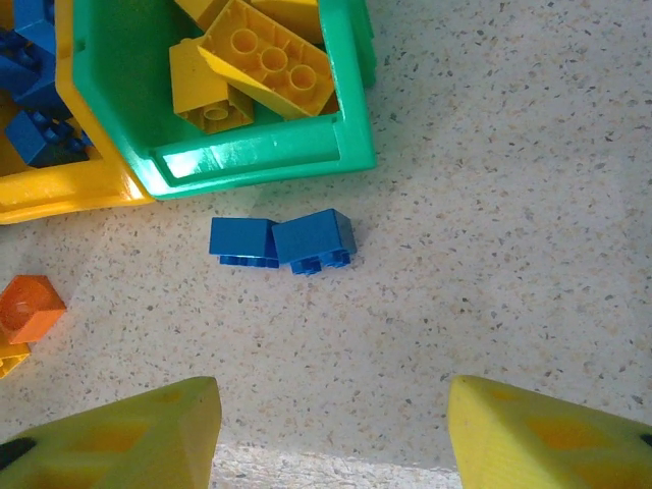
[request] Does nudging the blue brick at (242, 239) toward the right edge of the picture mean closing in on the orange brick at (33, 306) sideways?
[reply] No
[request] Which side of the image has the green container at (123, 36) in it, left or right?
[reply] Left
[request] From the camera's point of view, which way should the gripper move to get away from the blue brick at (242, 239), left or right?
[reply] Right
